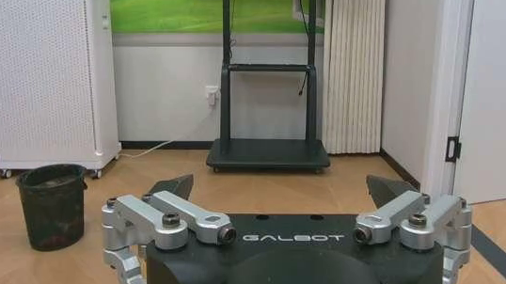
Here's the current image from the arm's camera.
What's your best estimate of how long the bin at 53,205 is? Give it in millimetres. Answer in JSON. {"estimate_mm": 323}
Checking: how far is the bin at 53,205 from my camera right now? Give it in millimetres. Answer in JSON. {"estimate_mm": 1303}
